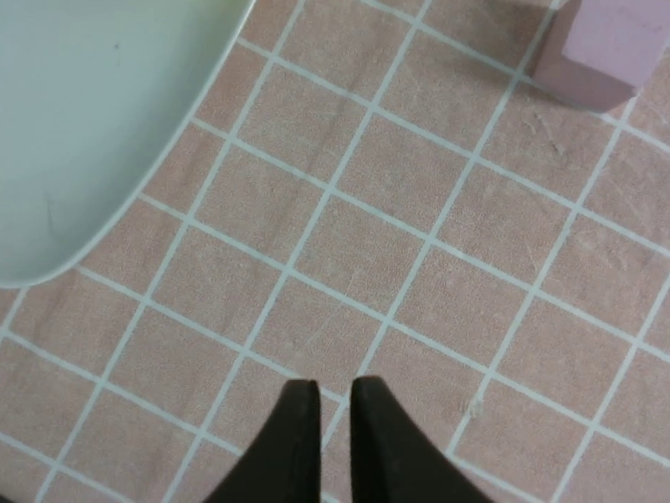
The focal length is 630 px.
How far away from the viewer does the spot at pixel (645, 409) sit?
Around 27.9 cm.
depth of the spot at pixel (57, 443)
Around 27.3 cm.
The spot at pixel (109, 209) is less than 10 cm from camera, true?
No.
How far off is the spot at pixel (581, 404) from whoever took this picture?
Around 27.9 cm.
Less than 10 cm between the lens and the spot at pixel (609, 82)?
No.
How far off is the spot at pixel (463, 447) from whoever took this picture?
Around 27.7 cm.
